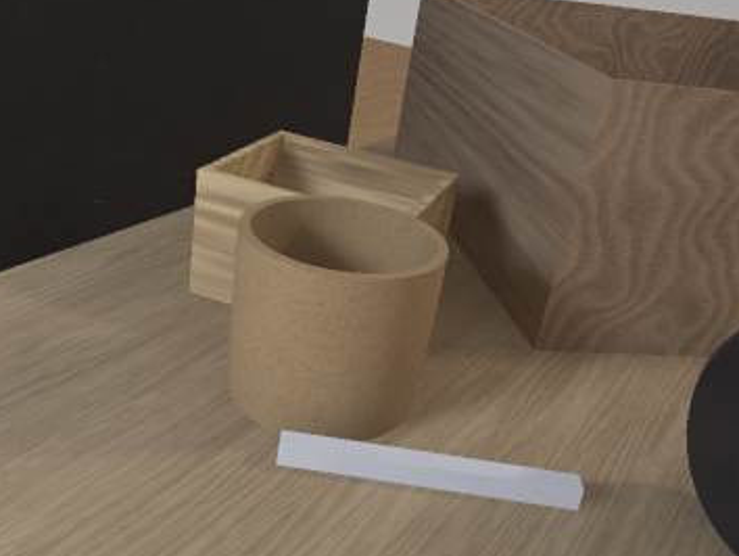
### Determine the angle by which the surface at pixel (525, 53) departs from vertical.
1 deg

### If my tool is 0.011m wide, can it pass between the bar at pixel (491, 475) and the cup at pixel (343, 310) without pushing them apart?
no

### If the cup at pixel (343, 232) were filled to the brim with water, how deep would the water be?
0.063m

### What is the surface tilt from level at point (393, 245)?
90 deg

